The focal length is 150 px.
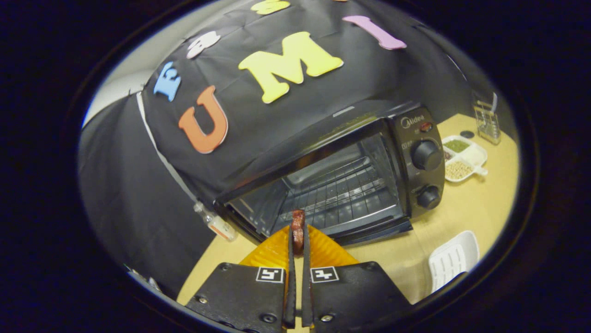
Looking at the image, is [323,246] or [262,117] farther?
[262,117]

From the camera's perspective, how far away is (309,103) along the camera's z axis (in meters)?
0.48

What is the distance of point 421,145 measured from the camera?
0.12 meters

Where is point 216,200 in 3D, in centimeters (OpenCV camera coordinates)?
(-13.9, 6.1, 21.5)

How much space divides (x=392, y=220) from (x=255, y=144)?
0.53 metres

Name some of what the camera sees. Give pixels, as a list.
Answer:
- wooden table (461, 212)
- divided snack tray (464, 157)
- white ribbed dish (455, 259)
- wire rack (339, 187)

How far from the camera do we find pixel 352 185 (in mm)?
314

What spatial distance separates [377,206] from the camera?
0.736 ft

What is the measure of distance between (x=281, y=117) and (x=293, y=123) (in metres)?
0.05

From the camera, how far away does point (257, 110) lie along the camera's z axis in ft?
1.66

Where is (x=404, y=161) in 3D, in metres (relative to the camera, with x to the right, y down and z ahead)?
(0.115, -0.010, 0.134)

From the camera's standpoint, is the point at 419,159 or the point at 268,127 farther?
the point at 268,127

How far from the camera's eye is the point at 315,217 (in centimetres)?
28.7

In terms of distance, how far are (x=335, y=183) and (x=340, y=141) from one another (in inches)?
9.11

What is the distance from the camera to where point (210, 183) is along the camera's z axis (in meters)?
0.65

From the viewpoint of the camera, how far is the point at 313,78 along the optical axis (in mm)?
435

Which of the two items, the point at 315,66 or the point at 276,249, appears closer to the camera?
the point at 276,249

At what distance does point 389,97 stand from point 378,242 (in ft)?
1.77
